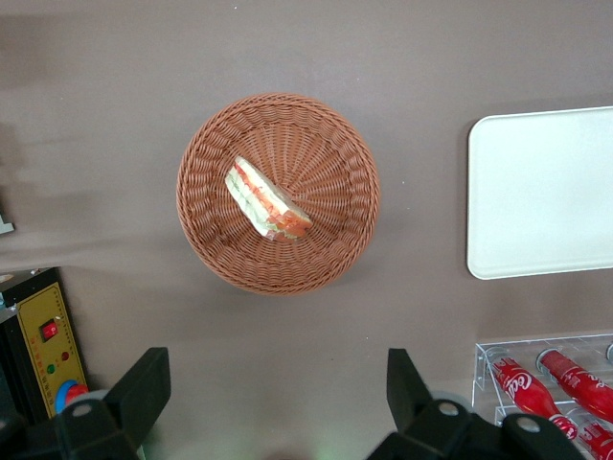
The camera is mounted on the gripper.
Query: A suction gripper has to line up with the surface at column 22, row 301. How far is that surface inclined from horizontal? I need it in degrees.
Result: 86°
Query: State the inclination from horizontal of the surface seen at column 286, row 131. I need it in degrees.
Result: 5°
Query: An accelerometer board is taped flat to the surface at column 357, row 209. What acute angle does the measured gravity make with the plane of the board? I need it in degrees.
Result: 32°
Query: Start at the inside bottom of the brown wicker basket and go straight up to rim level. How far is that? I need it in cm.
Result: 4.7 cm
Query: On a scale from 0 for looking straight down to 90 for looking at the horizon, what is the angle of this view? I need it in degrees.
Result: 12°
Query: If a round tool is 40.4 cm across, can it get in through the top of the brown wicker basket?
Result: No
